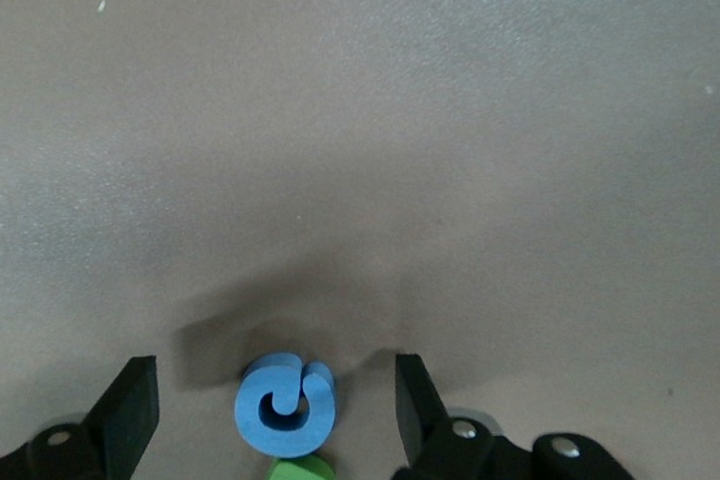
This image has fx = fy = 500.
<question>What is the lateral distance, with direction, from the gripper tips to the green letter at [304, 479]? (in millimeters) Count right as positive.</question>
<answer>10</answer>
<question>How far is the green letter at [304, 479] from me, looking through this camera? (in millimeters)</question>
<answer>157</answer>
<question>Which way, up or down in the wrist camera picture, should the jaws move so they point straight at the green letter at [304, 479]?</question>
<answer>down</answer>
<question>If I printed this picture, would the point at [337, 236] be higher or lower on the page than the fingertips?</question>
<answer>higher</answer>
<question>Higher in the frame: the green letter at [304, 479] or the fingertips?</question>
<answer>the fingertips</answer>
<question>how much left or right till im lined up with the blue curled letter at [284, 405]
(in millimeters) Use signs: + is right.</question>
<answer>3</answer>
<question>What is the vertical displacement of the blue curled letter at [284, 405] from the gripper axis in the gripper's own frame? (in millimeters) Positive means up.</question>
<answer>-5</answer>
